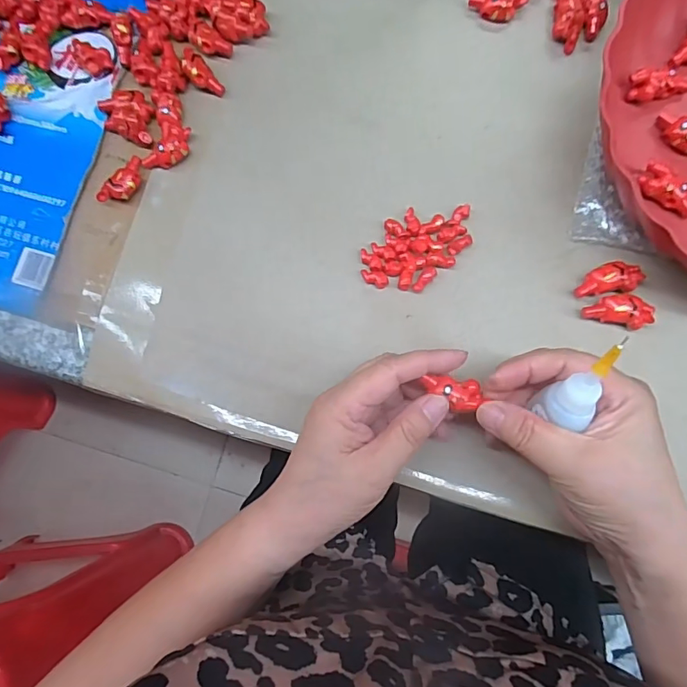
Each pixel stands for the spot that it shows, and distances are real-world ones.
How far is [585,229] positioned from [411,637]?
26.7cm

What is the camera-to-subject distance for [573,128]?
35.2 cm

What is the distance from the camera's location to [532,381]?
0.258 meters

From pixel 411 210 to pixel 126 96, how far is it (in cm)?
21.3

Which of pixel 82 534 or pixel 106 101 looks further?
pixel 82 534

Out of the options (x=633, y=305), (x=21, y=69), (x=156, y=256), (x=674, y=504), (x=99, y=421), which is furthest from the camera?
(x=99, y=421)

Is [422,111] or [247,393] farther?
[422,111]

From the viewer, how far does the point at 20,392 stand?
97.3cm

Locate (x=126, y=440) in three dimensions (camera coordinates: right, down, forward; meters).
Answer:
(-0.474, 0.214, 1.023)

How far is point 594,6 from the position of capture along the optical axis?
364 millimetres

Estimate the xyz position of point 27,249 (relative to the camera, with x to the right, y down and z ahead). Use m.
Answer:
(-0.217, -0.063, 0.334)

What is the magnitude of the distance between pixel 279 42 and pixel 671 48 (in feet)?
0.861

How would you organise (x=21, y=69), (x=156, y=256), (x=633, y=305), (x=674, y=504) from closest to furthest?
(x=674, y=504), (x=633, y=305), (x=156, y=256), (x=21, y=69)

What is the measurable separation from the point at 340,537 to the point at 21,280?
0.996 ft

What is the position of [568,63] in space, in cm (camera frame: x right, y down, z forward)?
(15.4, -19.0, 36.8)

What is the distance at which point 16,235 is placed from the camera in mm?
338

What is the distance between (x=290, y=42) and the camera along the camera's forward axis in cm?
37.1

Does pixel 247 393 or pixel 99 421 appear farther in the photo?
pixel 99 421

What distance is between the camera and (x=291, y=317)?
32.4cm

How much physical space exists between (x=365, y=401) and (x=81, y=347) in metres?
0.207

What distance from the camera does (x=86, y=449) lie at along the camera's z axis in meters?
1.051

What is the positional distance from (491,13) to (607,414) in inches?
11.35

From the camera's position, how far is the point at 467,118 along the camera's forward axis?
1.164 feet
